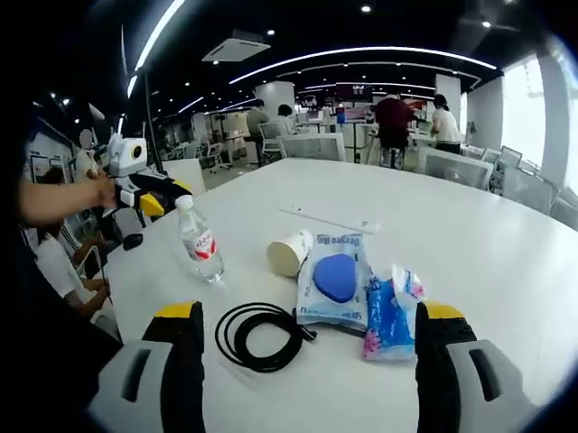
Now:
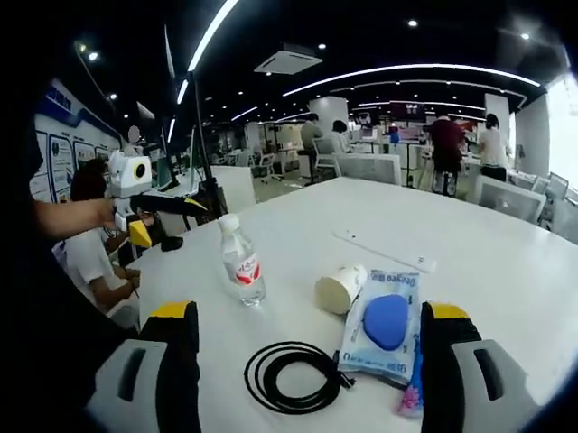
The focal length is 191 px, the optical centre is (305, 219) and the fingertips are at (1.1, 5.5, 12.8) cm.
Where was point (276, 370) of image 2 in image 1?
[245, 333]
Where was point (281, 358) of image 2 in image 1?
[247, 321]
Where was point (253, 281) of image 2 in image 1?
[210, 256]
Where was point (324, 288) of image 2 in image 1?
[274, 253]
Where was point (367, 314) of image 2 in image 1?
[316, 273]
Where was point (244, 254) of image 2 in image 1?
[200, 231]
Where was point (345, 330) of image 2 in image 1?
[298, 289]
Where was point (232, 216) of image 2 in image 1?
[187, 196]
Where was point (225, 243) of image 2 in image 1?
[182, 223]
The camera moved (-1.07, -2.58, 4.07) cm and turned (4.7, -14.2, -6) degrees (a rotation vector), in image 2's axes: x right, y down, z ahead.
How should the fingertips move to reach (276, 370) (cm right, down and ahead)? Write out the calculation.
Match in image 1: (245, 333)
Lens distortion: too large to triangulate
Depth by eye ≈ 20.6 cm
Right of the camera ≈ -4.0 cm
Down from the camera ≈ 21.3 cm
Offset = (right, down, depth) - fingertips = (-4.0, 21.3, 20.6) - (1.1, 5.5, 12.8) = (-5.1, 15.8, 7.8) cm
Would the fingertips close on that exact spot? no
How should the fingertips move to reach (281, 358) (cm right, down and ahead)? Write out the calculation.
Match in image 1: (247, 321)
Lens distortion: too large to triangulate
Depth by eye ≈ 22.1 cm
Right of the camera ≈ -3.5 cm
Down from the camera ≈ 20.1 cm
Offset = (right, down, depth) - fingertips = (-3.5, 20.1, 22.1) - (1.1, 5.5, 12.8) = (-4.6, 14.6, 9.3) cm
Would the fingertips close on that exact spot? no
